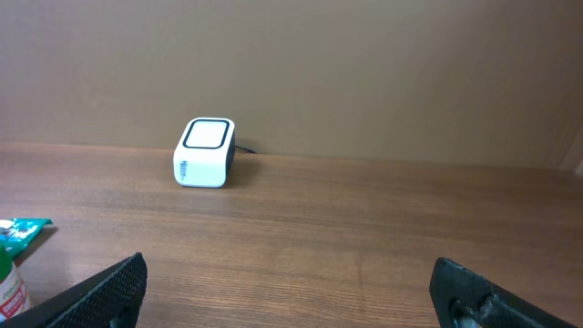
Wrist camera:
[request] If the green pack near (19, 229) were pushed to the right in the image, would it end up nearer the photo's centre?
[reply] yes
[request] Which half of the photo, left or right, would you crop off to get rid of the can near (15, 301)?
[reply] left
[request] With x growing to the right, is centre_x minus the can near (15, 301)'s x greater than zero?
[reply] yes
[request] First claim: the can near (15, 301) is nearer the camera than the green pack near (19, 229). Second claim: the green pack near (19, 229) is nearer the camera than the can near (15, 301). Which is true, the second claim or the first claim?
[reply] the first claim
